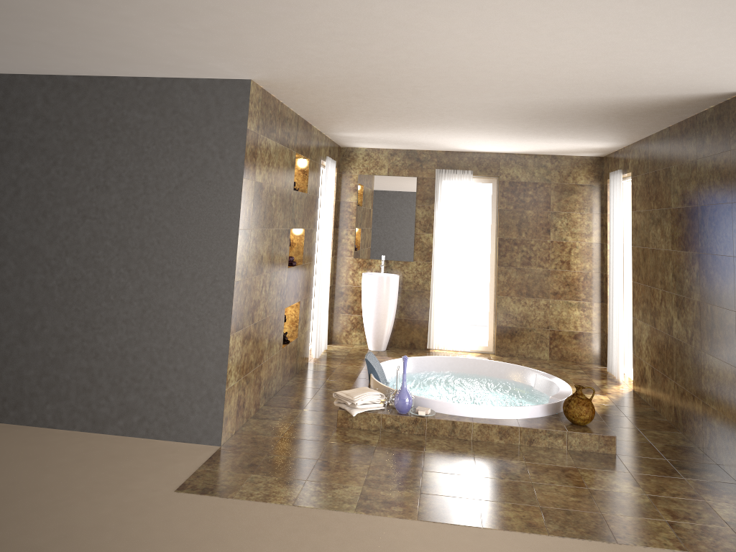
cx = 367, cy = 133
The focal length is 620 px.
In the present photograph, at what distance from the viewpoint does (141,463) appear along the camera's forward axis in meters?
3.79

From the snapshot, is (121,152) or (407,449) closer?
(407,449)

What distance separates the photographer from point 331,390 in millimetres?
5631

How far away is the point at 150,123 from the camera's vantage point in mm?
4531

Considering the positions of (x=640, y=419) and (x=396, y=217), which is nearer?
(x=640, y=419)

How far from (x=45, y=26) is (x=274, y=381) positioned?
3477 mm

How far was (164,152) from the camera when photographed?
4.49m

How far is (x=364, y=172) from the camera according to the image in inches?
320

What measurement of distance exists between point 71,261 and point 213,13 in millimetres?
2469

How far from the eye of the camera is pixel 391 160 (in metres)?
8.12

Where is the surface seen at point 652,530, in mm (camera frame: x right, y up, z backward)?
(1493, -2089, -3263)

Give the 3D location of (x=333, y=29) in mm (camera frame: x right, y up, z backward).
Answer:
(-180, 538, -3210)

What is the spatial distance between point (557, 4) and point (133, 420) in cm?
381

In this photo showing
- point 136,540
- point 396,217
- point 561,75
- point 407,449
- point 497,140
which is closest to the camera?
point 136,540

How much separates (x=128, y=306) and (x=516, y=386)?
3611 mm

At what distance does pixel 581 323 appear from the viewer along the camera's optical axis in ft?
24.7

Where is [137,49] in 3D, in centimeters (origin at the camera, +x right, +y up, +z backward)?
(-142, 52, -382)

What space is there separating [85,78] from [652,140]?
16.4ft

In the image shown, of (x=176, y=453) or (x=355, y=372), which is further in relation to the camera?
(x=355, y=372)

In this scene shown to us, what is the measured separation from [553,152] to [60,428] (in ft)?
19.1

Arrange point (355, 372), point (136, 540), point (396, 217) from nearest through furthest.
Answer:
1. point (136, 540)
2. point (355, 372)
3. point (396, 217)

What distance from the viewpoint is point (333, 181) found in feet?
24.9

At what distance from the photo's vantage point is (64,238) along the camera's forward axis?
4.49 metres
